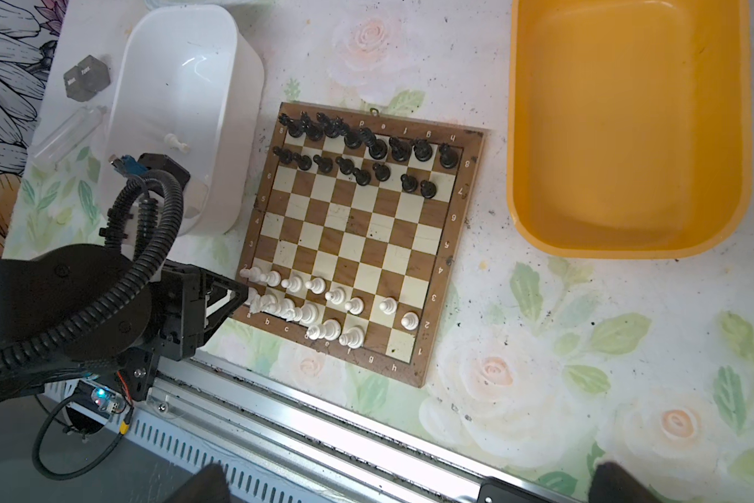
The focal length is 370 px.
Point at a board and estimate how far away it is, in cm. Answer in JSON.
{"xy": [366, 230], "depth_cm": 38.7}
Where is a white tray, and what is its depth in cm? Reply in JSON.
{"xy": [177, 75], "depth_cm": 49.2}
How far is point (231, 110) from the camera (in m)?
0.410
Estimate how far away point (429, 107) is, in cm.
39.7
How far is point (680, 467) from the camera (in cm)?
30.6
